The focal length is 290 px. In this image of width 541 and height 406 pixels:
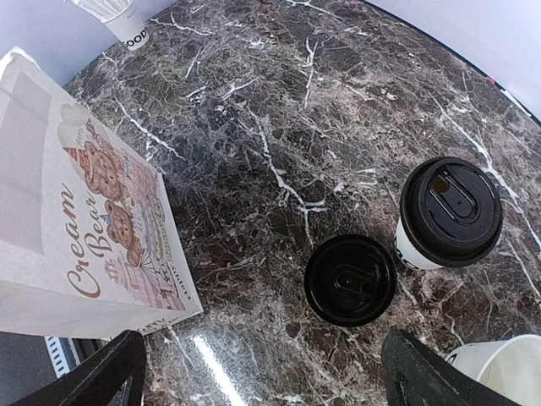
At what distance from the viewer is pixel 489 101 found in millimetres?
324

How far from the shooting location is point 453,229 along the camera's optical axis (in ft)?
0.566

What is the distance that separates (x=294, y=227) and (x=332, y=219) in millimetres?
45

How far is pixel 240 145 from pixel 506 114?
0.405 metres

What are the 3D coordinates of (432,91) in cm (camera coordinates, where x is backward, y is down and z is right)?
(-35.3, -16.3, 24.8)

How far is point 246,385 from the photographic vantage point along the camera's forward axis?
0.273m

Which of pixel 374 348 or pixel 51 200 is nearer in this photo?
pixel 51 200

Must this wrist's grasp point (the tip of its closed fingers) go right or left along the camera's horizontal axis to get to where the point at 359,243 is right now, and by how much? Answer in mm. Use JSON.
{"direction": "right", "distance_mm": 93}

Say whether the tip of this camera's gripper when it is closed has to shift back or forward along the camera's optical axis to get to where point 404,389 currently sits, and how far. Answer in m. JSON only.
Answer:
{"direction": "back", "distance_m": 0.017}

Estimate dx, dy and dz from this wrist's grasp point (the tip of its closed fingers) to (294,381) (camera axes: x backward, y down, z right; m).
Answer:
(-0.170, 0.135, 0.033)

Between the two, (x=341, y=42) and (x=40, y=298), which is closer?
(x=40, y=298)

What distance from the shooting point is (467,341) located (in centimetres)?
23.2

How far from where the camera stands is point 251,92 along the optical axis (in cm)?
42.7

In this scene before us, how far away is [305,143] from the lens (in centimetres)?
36.9

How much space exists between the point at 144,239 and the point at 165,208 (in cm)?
9.6

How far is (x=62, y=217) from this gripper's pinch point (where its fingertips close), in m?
0.156

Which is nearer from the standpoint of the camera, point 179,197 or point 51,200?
point 51,200

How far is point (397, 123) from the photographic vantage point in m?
0.347

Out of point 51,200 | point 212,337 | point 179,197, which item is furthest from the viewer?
point 179,197

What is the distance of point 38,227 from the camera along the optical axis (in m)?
0.136

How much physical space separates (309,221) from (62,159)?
258 mm

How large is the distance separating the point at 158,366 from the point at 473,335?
36.5cm

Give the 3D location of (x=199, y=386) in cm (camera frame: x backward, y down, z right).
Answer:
(-28.2, 20.9, -7.3)

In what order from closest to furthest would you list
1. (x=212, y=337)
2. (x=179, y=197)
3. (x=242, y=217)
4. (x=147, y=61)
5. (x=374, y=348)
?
(x=374, y=348), (x=212, y=337), (x=242, y=217), (x=179, y=197), (x=147, y=61)

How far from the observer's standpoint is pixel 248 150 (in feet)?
1.265

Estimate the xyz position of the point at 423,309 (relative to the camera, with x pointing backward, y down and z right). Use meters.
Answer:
(-0.260, 0.111, 0.169)

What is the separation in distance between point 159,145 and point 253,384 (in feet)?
1.187
